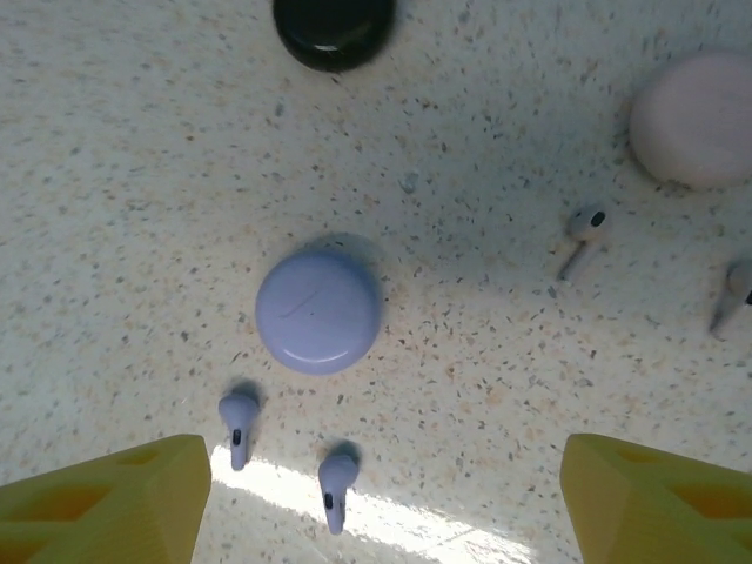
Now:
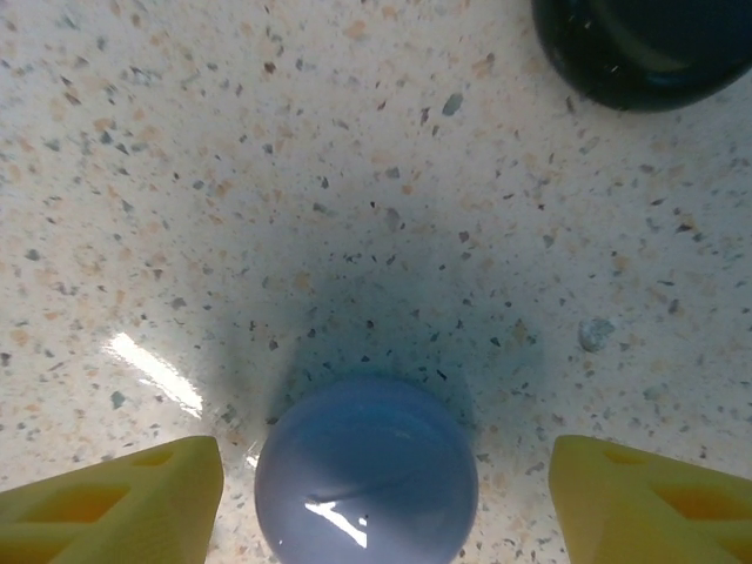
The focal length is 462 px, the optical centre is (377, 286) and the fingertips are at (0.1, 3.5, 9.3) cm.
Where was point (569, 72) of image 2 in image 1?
[322, 67]
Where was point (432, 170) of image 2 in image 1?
[284, 144]
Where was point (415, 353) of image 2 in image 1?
[320, 238]
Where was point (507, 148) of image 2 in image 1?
[314, 116]
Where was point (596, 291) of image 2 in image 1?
[397, 161]
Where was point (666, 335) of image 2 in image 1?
[449, 163]
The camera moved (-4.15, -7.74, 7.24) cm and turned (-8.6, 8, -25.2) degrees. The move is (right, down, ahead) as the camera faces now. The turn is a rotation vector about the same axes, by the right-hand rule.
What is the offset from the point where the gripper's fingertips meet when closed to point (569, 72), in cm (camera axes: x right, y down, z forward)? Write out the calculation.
Match in image 1: (322, 67)
Lens distortion: small
Corrected for the turn = (322, 67) rotated by (8.6, -8, 25.2) degrees = (375, -44)
Parallax in x = 375 - 569 = -194 px
Pixels from centre = 375 - 377 = -2 px
Depth = (focal length × move right - pixels from centre × move ahead) / parallax = (462 × (-4.15) - (-2) × 7.24) / (-194) = (-1917.3 - (-14.48)) / (-194) = -1902.82 / (-194) = 9.8 cm
Right of the camera = (x - centre x) × depth / focal length = (569 - 377) × 9.8 / 462 = 4.1 cm
Down from the camera = (y - centre y) × depth / focal length = (72 - 286) × 9.8 / 462 = -4.5 cm
From the fingertips = (right, down, depth) - fingertips = (4.1, -4.5, 9.8) - (0.1, 3.5, 9.3) = (4.0, -8.0, 0.5) cm
Between the fingers? no
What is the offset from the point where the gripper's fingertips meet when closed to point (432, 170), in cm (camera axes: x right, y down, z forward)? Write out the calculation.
Match in image 1: (284, 144)
Lens distortion: small
Corrected for the turn = (284, 144) rotated by (8.6, -8, 25.2) degrees = (301, 16)
Parallax in y = 16 - 170 = -154 px
Pixels from centre = 16 - 286 = -270 px
Depth = (focal length × move down - pixels from centre × move ahead) / parallax = (462 × (-7.74) - (-270) × 7.24) / (-154) = (-3575.88 - (-1954.8)) / (-154) = -1621.08 / (-154) = 10.5 cm
Right of the camera = (x - centre x) × depth / focal length = (432 - 377) × 10.5 / 462 = 1.2 cm
Down from the camera = (y - centre y) × depth / focal length = (170 - 286) × 10.5 / 462 = -2.6 cm
From the fingertips = (right, down, depth) - fingertips = (1.2, -2.6, 10.5) - (0.1, 3.5, 9.3) = (1.1, -6.1, 1.2) cm
Between the fingers? no
